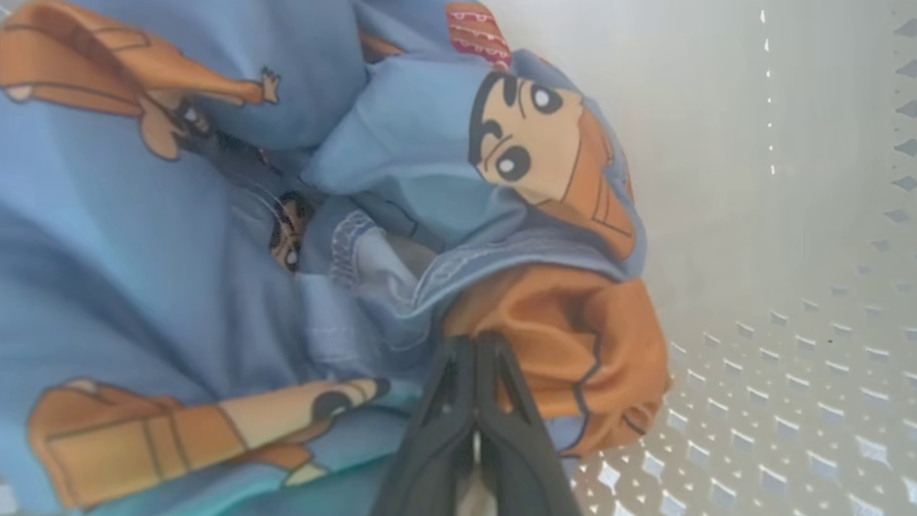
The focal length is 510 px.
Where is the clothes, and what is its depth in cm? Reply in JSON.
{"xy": [146, 241], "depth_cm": 8.4}
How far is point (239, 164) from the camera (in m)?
0.113
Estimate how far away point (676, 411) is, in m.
0.138
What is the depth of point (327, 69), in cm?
10.9
